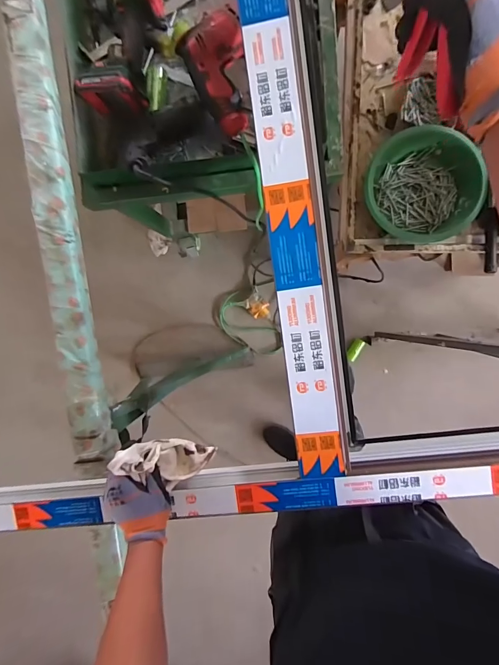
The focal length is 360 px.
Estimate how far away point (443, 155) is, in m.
0.689
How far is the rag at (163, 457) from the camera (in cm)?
55.9
